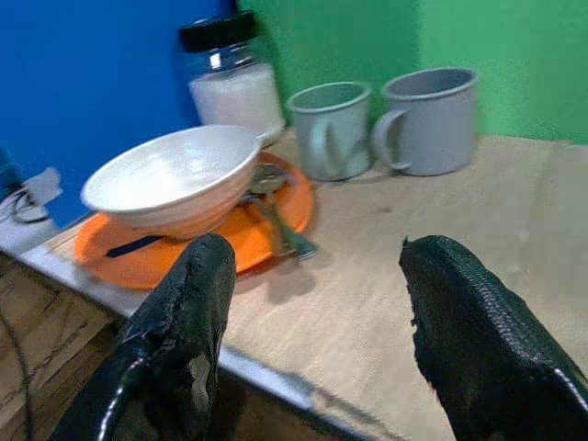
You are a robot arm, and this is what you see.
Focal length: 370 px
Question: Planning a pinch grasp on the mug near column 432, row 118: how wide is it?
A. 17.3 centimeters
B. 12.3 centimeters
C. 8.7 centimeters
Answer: C

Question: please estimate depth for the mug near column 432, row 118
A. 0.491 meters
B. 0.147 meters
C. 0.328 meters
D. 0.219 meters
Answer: C

